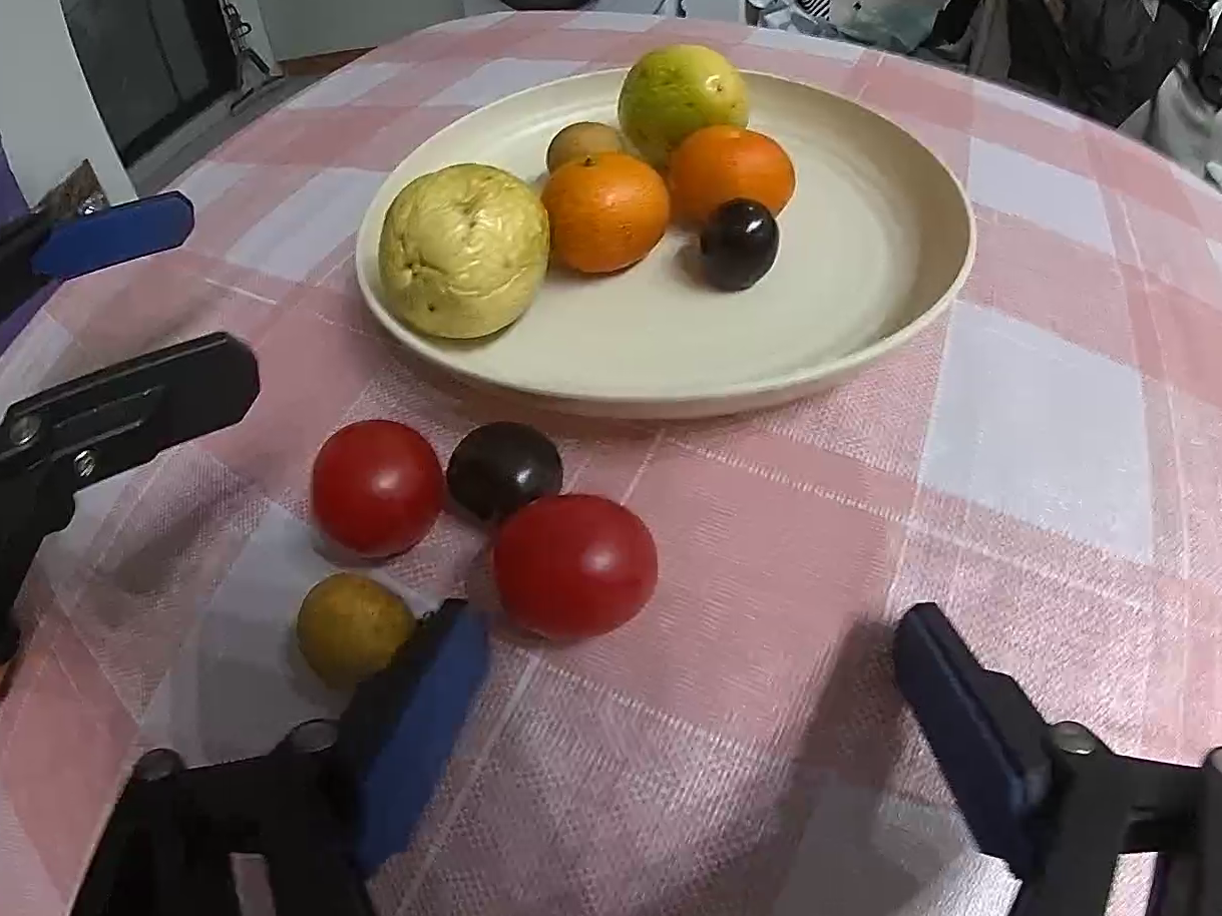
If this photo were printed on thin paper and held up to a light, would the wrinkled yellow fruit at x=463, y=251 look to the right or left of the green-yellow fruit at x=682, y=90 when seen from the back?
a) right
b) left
a)
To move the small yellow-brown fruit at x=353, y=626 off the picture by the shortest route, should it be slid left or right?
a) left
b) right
a)
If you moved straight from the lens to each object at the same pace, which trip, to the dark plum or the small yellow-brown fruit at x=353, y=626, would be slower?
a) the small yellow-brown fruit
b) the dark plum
b)
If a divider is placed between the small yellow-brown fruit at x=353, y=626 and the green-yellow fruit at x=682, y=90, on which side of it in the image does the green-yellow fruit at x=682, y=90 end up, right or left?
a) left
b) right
b)
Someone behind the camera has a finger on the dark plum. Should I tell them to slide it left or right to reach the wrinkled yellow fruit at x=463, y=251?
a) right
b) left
b)
